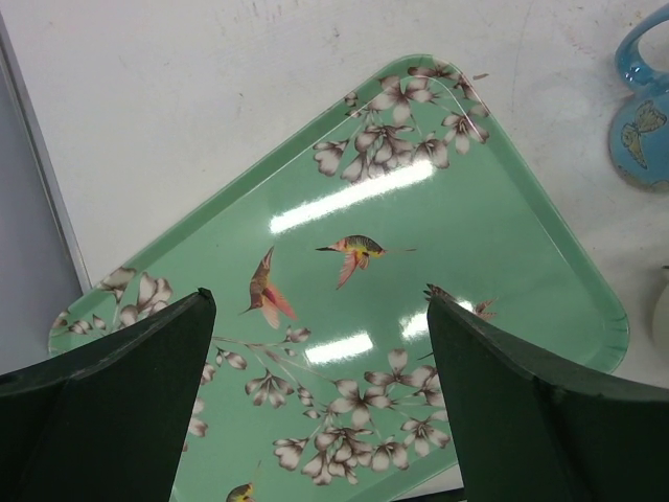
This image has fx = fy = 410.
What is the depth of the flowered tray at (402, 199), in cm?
36.0
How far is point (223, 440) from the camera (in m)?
0.39
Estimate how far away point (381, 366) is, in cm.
36.0
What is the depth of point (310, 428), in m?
0.37
